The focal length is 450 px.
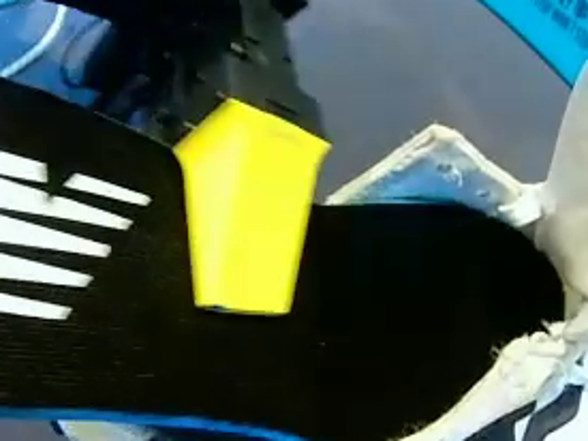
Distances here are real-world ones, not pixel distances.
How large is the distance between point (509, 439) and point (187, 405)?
0.361ft

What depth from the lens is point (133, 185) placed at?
0.080 metres

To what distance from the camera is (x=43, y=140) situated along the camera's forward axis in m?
0.070

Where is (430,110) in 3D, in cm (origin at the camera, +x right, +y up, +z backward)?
(10.2, 8.8, -32.8)

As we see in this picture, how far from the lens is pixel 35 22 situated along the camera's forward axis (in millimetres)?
484

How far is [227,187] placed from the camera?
84 mm

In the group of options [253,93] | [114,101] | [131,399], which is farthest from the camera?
[114,101]

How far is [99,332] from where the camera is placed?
0.066 meters

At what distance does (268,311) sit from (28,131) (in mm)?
57

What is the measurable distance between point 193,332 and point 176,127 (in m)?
0.047

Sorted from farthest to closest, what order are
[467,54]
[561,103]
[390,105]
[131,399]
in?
[467,54]
[561,103]
[390,105]
[131,399]

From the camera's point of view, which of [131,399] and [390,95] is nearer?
[131,399]

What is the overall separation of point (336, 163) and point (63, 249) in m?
0.232

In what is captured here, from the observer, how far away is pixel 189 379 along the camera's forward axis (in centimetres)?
7.4

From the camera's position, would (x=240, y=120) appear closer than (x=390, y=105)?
Yes

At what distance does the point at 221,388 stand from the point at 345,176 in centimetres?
21.3

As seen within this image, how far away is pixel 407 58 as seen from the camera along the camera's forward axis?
378mm

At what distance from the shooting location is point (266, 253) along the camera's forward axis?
0.088m

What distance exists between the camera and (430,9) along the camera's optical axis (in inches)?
18.16

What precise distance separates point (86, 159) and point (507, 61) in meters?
0.435

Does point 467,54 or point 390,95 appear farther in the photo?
point 467,54

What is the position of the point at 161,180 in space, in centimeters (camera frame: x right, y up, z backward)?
(-2.5, 0.8, -8.5)

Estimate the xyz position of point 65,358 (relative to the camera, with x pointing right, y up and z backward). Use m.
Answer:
(-0.035, -0.019, -0.060)
